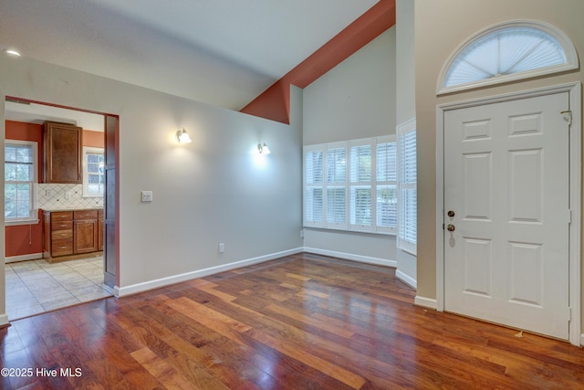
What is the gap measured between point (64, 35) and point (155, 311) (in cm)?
346

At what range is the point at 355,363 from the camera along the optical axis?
208cm

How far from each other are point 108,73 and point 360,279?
476cm

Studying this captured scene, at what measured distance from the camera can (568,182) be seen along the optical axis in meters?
2.36

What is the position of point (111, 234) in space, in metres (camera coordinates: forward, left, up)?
(3.71, 2.31, -0.50)

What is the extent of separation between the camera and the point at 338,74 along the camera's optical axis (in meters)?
5.23

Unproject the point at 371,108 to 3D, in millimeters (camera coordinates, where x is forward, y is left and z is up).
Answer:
(4820, -1329, 1443)

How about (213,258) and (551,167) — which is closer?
(551,167)

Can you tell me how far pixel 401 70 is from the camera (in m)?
3.93

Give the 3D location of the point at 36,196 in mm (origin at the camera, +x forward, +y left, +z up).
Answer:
(5488, 4851, -35)

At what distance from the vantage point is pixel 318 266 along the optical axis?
15.8ft

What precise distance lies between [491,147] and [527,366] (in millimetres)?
1784

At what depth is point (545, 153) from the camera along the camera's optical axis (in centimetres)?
245

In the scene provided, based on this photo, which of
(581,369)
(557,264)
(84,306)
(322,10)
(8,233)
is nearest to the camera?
(581,369)

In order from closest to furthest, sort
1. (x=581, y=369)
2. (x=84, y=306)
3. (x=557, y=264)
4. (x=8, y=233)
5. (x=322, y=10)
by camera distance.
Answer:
(x=581, y=369)
(x=557, y=264)
(x=84, y=306)
(x=322, y=10)
(x=8, y=233)

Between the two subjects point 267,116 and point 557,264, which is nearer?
point 557,264

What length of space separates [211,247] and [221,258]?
0.89 ft

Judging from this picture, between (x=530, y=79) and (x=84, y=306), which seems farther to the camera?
(x=84, y=306)

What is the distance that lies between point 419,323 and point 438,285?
1.66 feet

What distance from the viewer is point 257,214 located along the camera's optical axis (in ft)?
16.5

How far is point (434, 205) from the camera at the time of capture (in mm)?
3008

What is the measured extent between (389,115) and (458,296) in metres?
2.87

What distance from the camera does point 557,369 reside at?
200cm
